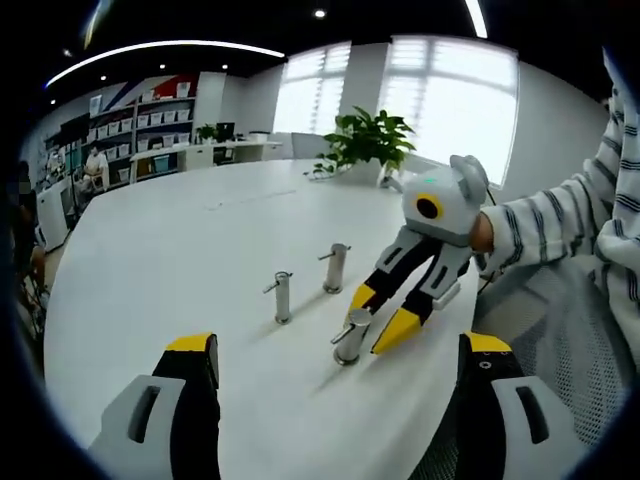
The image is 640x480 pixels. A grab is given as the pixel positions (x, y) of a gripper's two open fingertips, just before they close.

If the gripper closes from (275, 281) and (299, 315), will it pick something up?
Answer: Yes

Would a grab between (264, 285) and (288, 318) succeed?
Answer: Yes

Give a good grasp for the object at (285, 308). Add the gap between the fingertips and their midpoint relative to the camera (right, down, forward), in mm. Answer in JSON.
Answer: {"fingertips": [[246, 299], [308, 303]], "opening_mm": 64, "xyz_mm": [-57, 56, 201]}

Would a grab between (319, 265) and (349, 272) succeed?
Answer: Yes

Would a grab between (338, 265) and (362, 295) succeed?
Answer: No

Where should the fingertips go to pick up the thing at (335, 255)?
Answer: [[316, 261], [354, 275]]

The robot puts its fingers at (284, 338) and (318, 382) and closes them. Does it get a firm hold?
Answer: No

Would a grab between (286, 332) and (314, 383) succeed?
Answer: No

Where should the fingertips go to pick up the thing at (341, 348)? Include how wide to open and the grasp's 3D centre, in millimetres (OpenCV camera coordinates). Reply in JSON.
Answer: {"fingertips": [[331, 322], [362, 362]], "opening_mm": 49, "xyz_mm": [10, 83, 170]}

